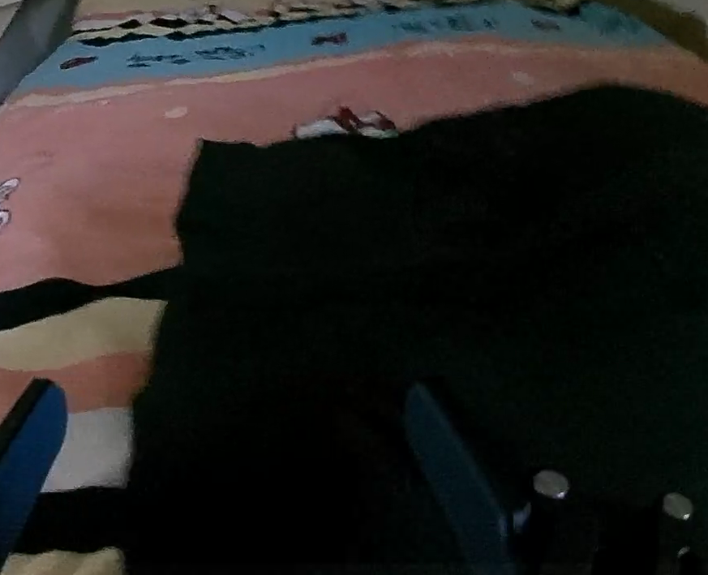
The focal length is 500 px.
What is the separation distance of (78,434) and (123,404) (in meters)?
0.031

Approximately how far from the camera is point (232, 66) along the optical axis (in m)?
0.768

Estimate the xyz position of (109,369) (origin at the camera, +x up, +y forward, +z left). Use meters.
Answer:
(-0.050, 0.259, 0.138)

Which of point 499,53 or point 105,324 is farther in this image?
point 499,53

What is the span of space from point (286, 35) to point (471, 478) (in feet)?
3.180

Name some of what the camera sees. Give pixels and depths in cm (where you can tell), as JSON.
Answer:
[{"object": "striped Hello Kitty bedspread", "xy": [49, 204], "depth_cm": 39.8}, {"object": "large black garment", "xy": [487, 285]}]

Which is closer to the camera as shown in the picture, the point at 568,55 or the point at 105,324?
the point at 105,324

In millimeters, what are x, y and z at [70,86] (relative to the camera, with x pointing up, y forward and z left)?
(349, 706, 476)

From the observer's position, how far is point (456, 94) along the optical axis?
657 millimetres

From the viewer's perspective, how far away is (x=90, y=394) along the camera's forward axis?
24.6 cm

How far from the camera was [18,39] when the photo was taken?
3.014ft

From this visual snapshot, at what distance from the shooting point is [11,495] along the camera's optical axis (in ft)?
0.231

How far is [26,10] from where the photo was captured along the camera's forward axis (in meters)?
0.910

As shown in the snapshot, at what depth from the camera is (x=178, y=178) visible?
0.441 metres

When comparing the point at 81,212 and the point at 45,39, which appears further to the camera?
the point at 45,39

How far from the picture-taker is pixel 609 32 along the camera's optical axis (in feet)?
3.266

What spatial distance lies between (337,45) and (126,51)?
429mm

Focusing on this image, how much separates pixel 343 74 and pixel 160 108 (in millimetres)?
282
